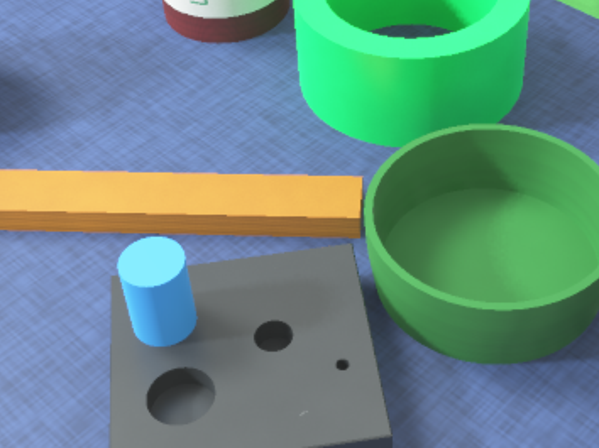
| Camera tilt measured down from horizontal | 46 deg |
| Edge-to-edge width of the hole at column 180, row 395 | 2.2cm |
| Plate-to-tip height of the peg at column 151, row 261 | 3.1cm |
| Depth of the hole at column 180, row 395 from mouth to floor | 0.9cm |
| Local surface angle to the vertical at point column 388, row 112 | 0 deg |
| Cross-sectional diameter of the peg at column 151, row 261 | 2.2cm |
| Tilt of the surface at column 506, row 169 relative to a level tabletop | 84 deg |
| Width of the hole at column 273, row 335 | 1.3cm |
